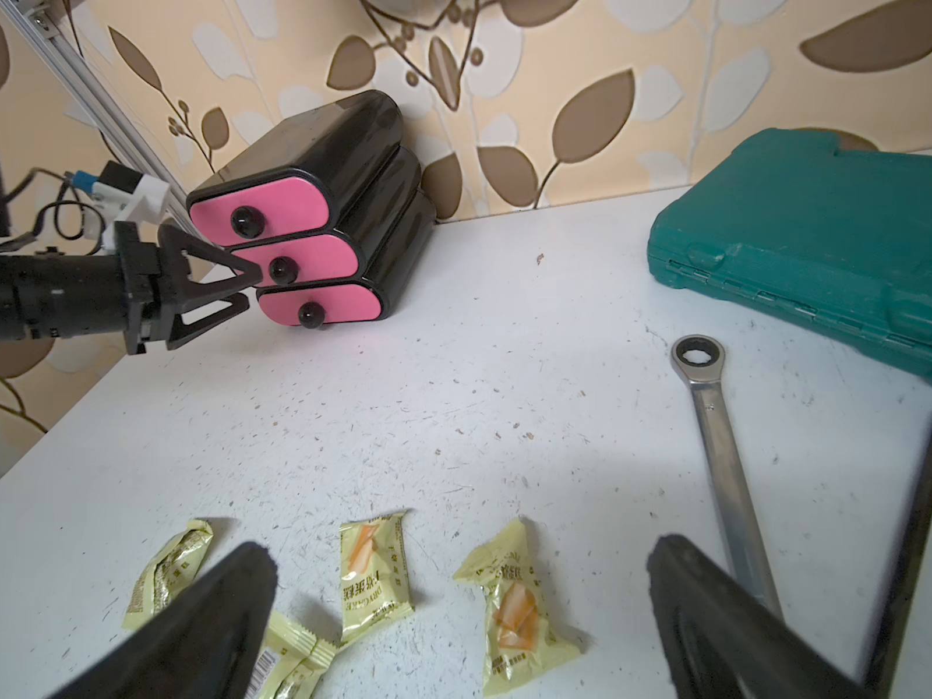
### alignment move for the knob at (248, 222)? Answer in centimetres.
20.9 centimeters to the left, 1.3 centimeters up

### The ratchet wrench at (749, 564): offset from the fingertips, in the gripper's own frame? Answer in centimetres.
16.3 centimeters to the right, 11.2 centimeters down, 8.2 centimeters forward

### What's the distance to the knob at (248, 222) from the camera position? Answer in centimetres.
39.4 centimeters

